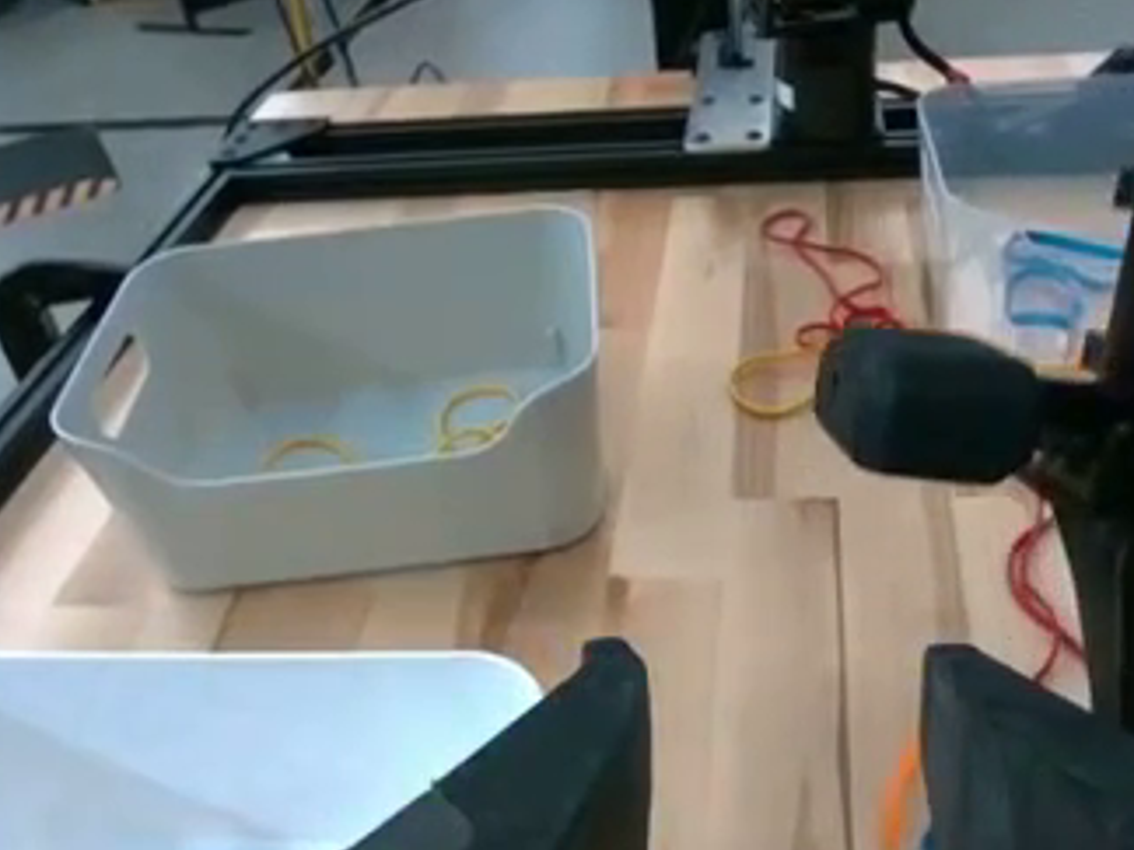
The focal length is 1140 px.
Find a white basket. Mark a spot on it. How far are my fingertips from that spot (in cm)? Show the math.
Where the fingertips would meet: pixel (790, 692), depth: about 11.0 cm
White basket: pixel (306, 337), depth: about 51.1 cm
Forward = object depth - fingertip depth = 51.1 - 11.0 = 40.1 cm
Right of the fingertips: about -18.1 cm
Down from the fingertips: about -9.0 cm
Total distance = sqrt(forward^2 + right^2 + down^2) = sqrt(40.1^2 + (-18.1)^2 + (-9.0)^2) = 44.9 cm
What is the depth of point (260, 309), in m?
0.502
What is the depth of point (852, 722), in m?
0.368
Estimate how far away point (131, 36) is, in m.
3.623
